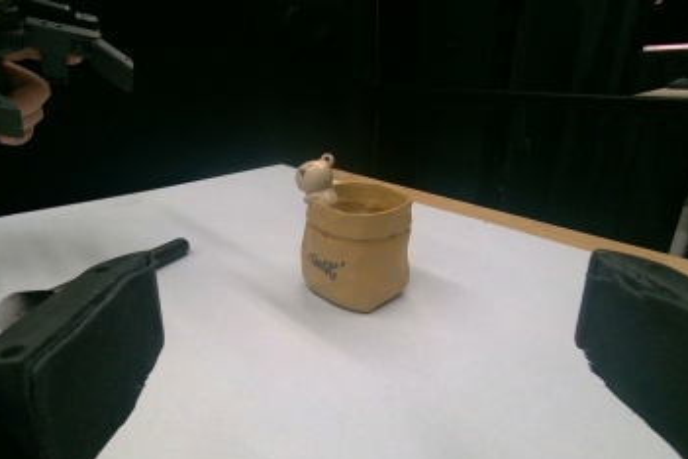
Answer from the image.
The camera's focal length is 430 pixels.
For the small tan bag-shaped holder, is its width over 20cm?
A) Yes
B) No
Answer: B) No
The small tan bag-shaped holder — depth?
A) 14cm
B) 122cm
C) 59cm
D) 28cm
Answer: D) 28cm
